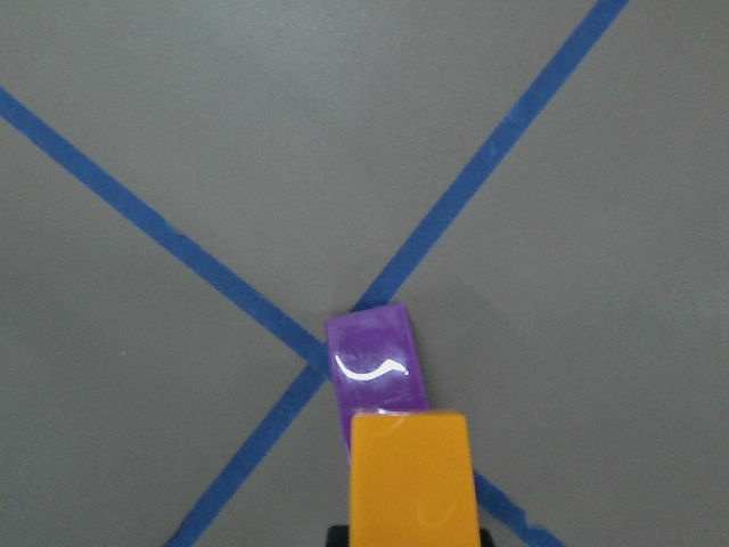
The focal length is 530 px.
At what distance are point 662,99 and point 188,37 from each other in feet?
0.64

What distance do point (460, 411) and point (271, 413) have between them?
0.251 ft

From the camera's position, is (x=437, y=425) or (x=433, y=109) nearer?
(x=437, y=425)

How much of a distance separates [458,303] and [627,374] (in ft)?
0.23

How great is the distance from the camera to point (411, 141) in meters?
0.21

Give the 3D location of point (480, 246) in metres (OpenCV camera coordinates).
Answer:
(0.046, -0.010, 0.211)

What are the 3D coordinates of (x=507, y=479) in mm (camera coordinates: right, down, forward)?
(56, 82, 208)

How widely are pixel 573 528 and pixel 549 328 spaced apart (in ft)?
0.26

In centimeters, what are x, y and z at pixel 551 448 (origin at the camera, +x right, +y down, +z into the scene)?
(7.3, 6.9, 20.7)

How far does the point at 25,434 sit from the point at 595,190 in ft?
0.84

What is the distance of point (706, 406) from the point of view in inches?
7.99

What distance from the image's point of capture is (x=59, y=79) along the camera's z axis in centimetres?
22.5

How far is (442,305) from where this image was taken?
0.692 ft

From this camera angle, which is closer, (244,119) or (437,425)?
(437,425)

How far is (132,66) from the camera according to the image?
22.3 cm

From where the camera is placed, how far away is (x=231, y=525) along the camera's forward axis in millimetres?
215

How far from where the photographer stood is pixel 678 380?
0.669 feet

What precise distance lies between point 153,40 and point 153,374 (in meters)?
0.14

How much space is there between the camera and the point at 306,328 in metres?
0.21

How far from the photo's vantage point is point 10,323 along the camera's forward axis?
22.4cm
